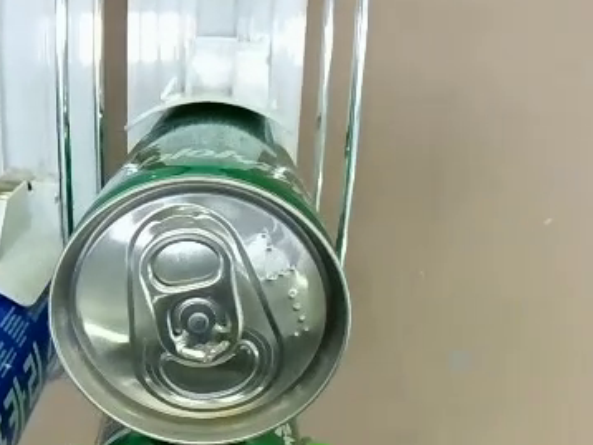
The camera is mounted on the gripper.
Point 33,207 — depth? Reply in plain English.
The image puts point 33,207 at a depth of 21.5 cm.
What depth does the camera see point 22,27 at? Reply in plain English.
From where the picture was taken, point 22,27 is about 20.2 cm away.
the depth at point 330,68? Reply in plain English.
In camera coordinates, point 330,68 has a depth of 22.7 cm.
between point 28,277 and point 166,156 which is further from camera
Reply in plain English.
Of point 28,277 and point 166,156, the one farther from the camera is point 28,277.
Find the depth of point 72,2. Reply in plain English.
The range from the camera to point 72,2 is 20.2 cm.
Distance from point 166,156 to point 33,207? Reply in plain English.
The straight-line distance between point 33,207 and point 166,156 is 12.8 cm.
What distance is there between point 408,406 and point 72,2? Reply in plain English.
Point 408,406 and point 72,2 sit about 23.3 cm from each other.
